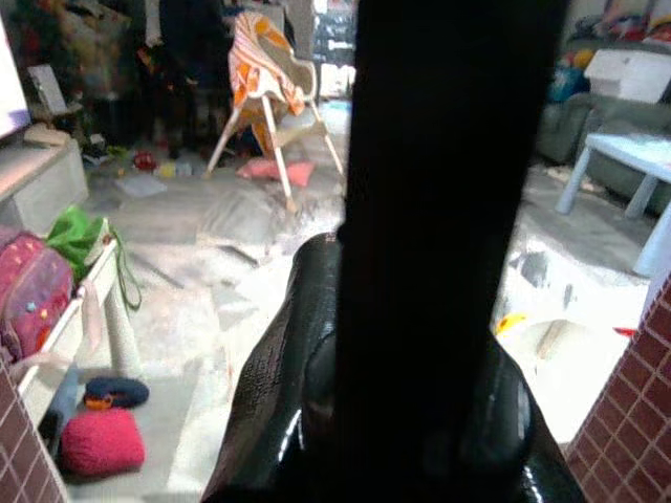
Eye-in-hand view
In this photo, of the surface at (546, 21) and the surface at (548, 356), the more distant one is the surface at (548, 356).
In this photo, of the surface at (127, 327) and the surface at (187, 348), the more distant one is the surface at (187, 348).
In this photo, of the surface at (188, 332) and the surface at (107, 429), the more distant one is the surface at (188, 332).
The image puts the surface at (128, 283) at a depth of 146.6 cm.
distance from the surface at (546, 21) to the surface at (127, 327) is roughly 117.0 cm
As the crow flies, the surface at (188, 332) to the surface at (128, 283) is 34.8 cm.
